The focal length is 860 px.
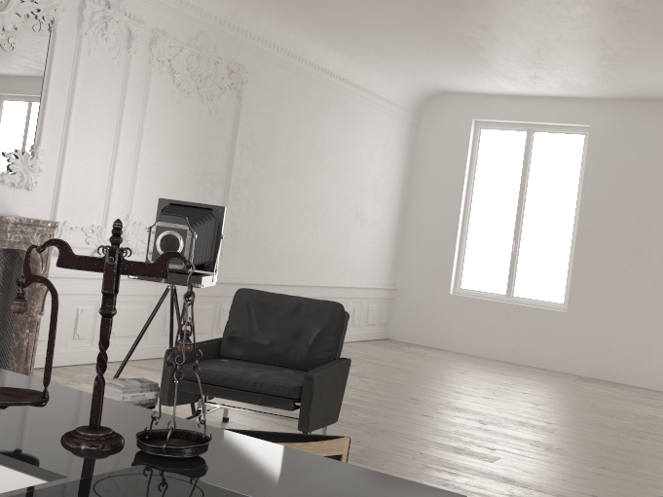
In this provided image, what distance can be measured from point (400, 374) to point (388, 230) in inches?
140

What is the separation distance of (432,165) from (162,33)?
5938mm

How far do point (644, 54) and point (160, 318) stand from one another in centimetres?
580

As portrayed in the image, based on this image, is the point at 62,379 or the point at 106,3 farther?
the point at 106,3

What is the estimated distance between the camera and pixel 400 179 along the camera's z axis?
12869 millimetres

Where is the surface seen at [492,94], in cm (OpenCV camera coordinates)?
(237, -227, 1254)

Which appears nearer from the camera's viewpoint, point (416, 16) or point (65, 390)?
point (65, 390)

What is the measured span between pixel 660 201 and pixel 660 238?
1.62ft

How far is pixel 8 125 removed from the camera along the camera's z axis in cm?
670

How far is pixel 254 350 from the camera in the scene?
593 centimetres

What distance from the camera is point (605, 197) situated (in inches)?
460

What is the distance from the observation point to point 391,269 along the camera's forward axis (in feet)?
42.6

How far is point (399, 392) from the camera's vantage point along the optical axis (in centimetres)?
842

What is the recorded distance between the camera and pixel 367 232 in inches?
478

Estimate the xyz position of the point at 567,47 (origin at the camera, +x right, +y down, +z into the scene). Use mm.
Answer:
(2579, -2205, 9257)

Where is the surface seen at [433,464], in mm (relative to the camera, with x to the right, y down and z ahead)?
(679, 1429, 5751)

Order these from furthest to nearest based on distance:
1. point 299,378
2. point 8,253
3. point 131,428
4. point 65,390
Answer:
point 8,253, point 299,378, point 65,390, point 131,428

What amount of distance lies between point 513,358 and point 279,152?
472 centimetres

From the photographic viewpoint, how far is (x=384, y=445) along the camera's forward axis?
6.10 m

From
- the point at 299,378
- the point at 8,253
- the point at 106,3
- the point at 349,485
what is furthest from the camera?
the point at 106,3

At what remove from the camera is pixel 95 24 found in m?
7.31

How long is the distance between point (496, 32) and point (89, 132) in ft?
14.4

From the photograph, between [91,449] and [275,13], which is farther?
[275,13]
